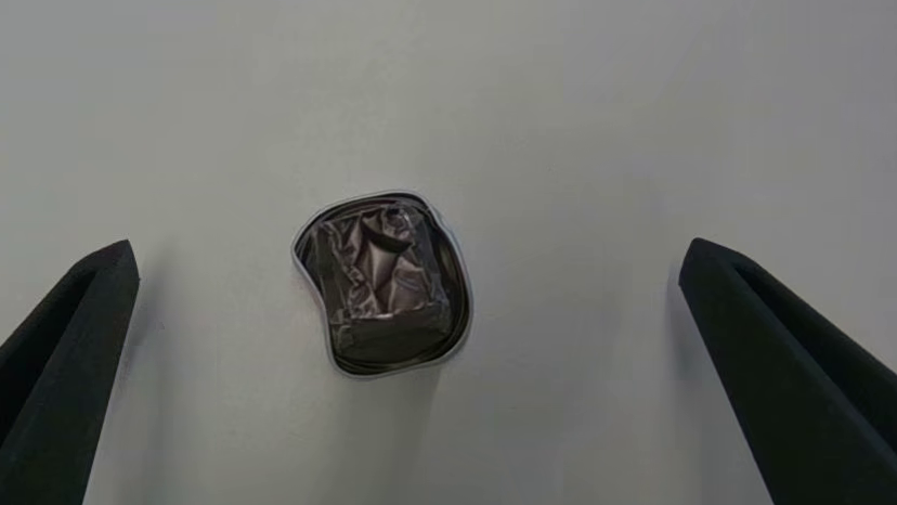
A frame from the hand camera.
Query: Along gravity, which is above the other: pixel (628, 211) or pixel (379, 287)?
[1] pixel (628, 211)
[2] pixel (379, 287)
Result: 2
